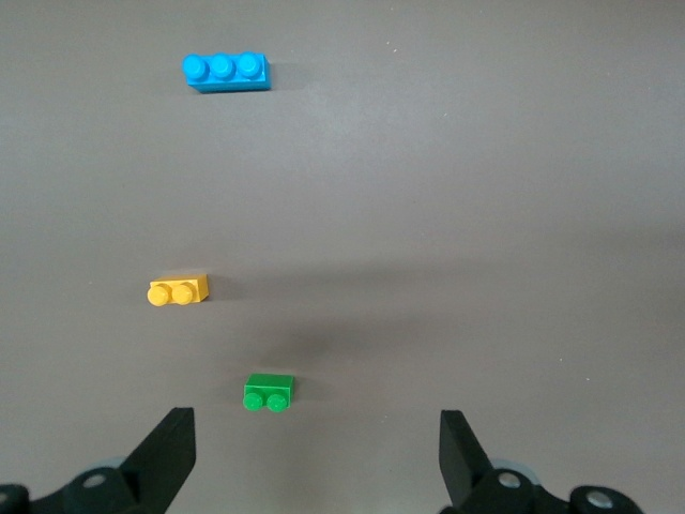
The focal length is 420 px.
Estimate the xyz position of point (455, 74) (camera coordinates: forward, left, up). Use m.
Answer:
(0.527, -0.140, 0.239)

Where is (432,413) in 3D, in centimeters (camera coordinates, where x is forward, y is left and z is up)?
(61.2, -12.9, -22.5)

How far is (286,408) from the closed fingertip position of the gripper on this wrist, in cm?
47.7

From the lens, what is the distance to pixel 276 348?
59.2 centimetres

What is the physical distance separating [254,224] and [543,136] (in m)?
0.400

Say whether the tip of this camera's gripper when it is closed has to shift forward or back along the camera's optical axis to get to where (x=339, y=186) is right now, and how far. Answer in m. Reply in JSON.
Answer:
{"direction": "forward", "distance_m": 0.388}

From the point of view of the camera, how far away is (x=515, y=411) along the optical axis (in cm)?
61.2

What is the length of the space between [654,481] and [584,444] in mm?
128

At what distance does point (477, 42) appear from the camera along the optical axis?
1.707 feet

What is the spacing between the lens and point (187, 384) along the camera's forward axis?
0.601 meters

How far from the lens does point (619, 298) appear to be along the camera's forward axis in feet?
1.906

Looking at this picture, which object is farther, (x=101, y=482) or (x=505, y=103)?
(x=505, y=103)

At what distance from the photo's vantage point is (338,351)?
0.594m

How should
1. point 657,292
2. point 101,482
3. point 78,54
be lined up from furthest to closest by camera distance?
1. point 657,292
2. point 78,54
3. point 101,482

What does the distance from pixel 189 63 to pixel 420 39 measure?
0.282m

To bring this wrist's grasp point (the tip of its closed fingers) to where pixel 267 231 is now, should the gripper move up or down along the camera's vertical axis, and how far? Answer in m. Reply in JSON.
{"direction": "up", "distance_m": 0.103}

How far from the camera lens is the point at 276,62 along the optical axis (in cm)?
52.4

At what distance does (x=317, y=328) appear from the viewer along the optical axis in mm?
587

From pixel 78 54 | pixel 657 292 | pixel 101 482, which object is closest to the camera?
pixel 101 482

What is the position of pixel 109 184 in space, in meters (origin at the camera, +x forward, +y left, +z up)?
(0.549, 0.314, 0.103)

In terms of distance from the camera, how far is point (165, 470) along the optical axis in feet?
0.411

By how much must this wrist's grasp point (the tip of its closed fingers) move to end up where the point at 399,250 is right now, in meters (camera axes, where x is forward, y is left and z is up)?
(0.403, -0.084, 0.078)

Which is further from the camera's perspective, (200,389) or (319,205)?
(200,389)

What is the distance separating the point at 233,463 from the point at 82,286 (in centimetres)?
33.8

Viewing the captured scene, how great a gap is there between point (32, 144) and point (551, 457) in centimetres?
85.7

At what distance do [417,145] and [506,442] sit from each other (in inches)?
18.00

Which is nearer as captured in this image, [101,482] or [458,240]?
[101,482]
